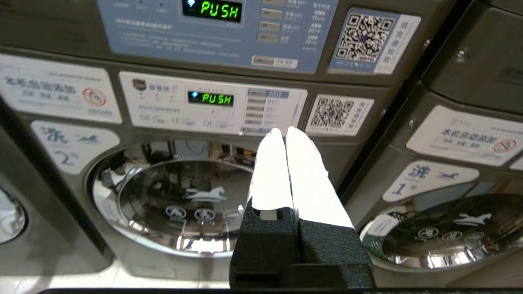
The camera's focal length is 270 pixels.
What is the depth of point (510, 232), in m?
0.767
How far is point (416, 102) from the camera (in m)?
0.462
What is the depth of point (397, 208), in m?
0.654
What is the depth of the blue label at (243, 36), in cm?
34.5
